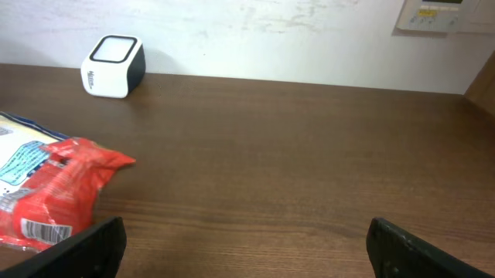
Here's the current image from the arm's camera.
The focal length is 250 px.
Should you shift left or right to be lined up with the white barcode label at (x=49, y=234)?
From what I can see, left.
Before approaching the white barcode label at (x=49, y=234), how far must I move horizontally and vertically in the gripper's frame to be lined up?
Shift 17.8 cm to the left and 10.1 cm down.
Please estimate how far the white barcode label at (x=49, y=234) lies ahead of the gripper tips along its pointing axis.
Estimated 9.5 cm.
